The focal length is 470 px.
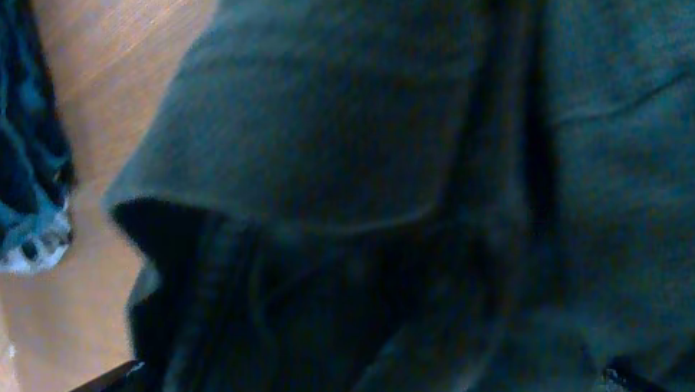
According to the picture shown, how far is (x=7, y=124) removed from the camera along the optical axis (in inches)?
15.76

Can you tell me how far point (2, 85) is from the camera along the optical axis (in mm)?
402

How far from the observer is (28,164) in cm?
39.9

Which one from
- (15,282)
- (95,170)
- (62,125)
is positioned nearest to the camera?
(95,170)

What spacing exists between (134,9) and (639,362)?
35.0cm

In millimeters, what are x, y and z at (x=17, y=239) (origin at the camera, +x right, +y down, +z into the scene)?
(-298, 39, 433)

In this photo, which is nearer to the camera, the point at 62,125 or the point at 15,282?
the point at 62,125

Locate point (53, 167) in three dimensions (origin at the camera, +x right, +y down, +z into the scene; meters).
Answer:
(-0.255, -0.025, 0.419)

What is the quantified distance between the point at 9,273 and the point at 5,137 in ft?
1.21

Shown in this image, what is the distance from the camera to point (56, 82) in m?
0.44

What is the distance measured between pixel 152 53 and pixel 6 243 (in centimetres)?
25.2

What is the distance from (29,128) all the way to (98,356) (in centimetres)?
22.8

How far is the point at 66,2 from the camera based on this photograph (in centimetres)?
40.4

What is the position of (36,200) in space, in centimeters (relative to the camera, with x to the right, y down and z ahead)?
(-26.1, 0.4, 40.4)

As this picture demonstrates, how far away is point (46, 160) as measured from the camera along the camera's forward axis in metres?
0.42

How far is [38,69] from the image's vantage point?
1.427 ft

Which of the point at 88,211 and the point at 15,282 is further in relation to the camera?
the point at 15,282

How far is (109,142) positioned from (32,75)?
0.12 metres

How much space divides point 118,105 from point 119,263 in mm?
134

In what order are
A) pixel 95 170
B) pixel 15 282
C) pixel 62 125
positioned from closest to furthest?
1. pixel 95 170
2. pixel 62 125
3. pixel 15 282

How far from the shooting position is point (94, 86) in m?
0.39

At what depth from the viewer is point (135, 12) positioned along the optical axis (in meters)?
0.33
